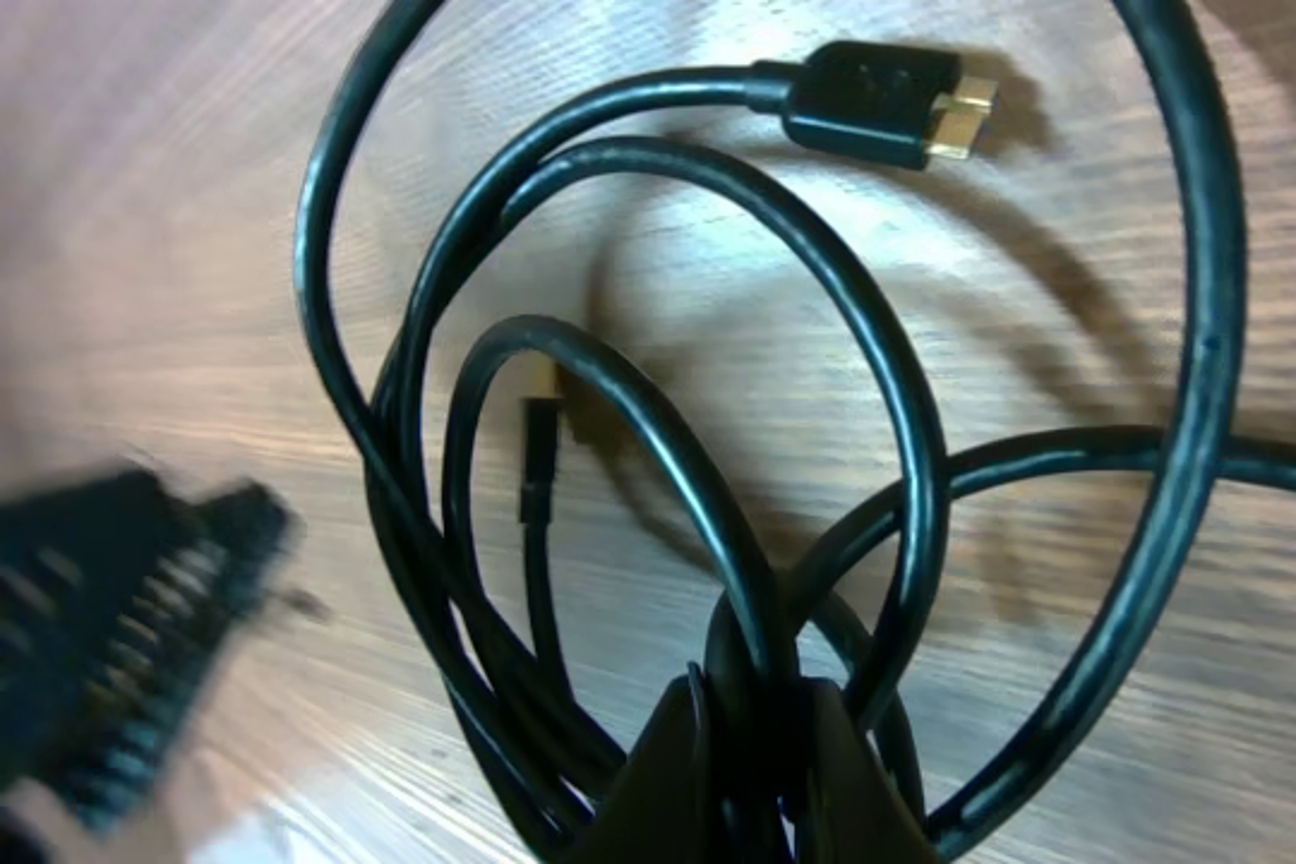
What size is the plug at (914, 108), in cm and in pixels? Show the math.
True size ≈ 2.6 cm
Edges: (787, 90), (984, 118)
Size in the image = √((984 − 787)² + (118 − 90)²) = 199 px
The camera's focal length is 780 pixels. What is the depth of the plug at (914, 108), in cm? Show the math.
Depth = focal length × true size / size in the image = 780 × 2.6 / 199 = 10.2 cm
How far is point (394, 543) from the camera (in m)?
0.151
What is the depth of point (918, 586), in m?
0.096
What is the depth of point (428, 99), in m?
0.177
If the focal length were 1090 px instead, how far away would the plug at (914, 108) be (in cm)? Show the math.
Depth = focal length × true size / size in the image = 1090 × 2.6 / 199 = 14.2 cm
